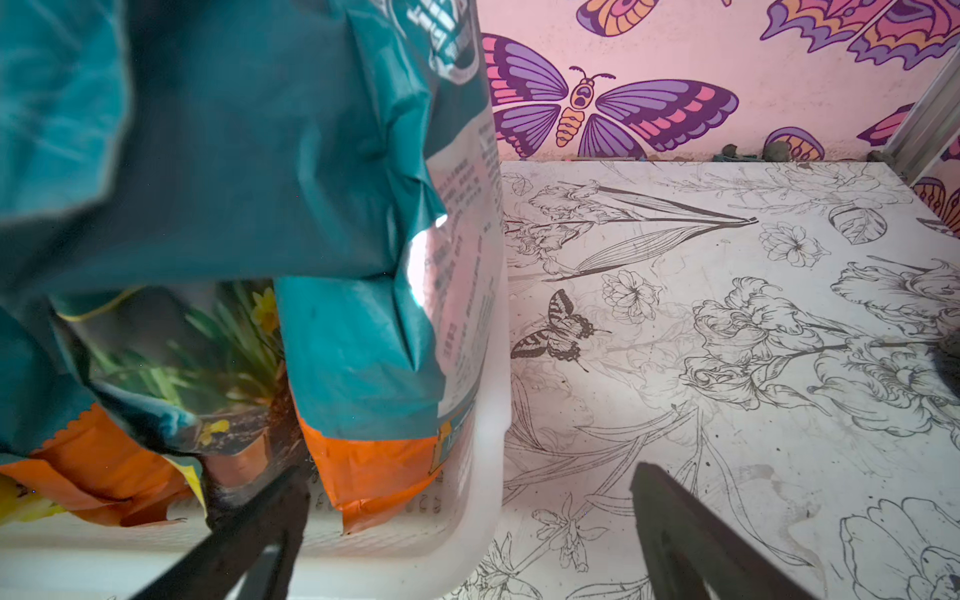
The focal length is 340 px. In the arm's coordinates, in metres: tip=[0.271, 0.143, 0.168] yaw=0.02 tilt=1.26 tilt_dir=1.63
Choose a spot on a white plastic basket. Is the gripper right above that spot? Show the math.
White plastic basket: at (415, 557)
Going straight down, the gripper lands at: (492, 538)
Error right in the picture: about -0.030 m
Error up in the picture: about -0.005 m
Picture right, in the arm's axes = (cos(yaw), sin(yaw)) = (cos(0.02), sin(0.02)) = (1.000, 0.020)
Picture up, in the arm's axes = (-sin(yaw), cos(yaw)) = (-0.020, 1.000)
Move = error right * picture right + error up * picture up = -0.030 * (1.000, 0.020) + (-0.005) * (-0.020, 1.000) = (-0.030, -0.006) m
New position = tip + move = (0.271, 0.143) + (-0.030, -0.006) = (0.241, 0.137) m
Length of the move = sqrt((-0.030)^2 + (-0.006)^2) = 0.031 m
Lined up (within 0.02 m)? 0.031 >= 0.02, so no
